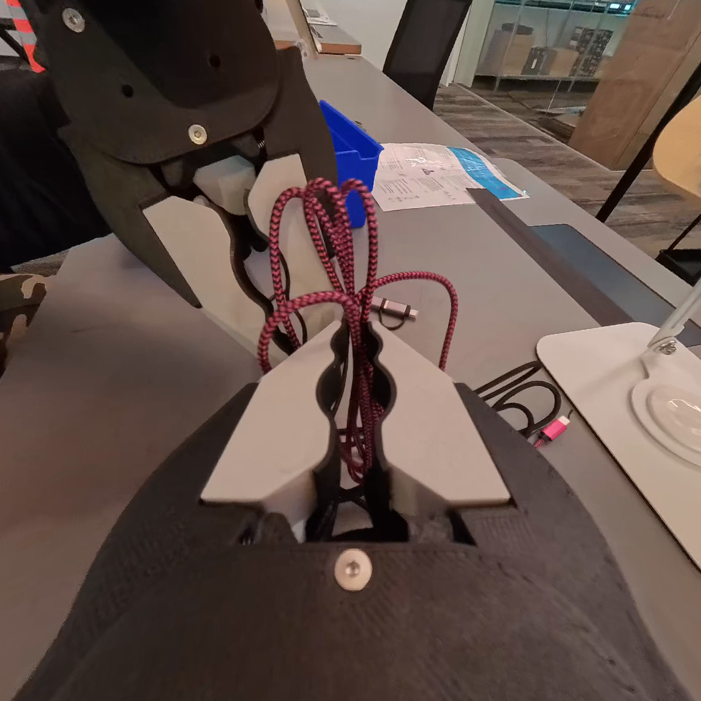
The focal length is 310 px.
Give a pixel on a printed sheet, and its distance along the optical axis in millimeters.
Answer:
[428, 173], 586 millimeters

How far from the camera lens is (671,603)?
0.614ft

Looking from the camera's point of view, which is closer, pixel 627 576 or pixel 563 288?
pixel 627 576

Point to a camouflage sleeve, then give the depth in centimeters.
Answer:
(7, 302), 35.8 centimeters

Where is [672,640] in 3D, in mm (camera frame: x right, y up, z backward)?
(186, -168, -176)

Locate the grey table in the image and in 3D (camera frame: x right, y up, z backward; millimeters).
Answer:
(489,282), at (172, 85, -385)

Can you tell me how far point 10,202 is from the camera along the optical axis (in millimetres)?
211

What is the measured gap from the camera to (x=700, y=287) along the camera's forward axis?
0.783ft

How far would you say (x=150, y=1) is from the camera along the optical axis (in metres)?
0.10

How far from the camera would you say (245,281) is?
135 mm

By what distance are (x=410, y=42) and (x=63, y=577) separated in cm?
187.0

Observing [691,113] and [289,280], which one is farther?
[691,113]

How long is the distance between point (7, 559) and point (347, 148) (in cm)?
52.5

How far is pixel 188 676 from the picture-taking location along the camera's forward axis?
0.130 ft

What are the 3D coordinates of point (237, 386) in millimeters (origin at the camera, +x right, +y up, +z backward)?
(-97, -31, -271)

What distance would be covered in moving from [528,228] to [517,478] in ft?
1.71

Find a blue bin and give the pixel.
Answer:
[351, 148]

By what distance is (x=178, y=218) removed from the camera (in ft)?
0.40

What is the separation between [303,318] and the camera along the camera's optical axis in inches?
5.47

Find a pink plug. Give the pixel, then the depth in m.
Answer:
[556, 427], 0.250 m

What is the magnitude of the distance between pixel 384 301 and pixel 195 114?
24.7cm

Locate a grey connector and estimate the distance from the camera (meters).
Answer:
[394, 308], 0.335 meters

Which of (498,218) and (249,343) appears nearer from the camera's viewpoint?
(249,343)
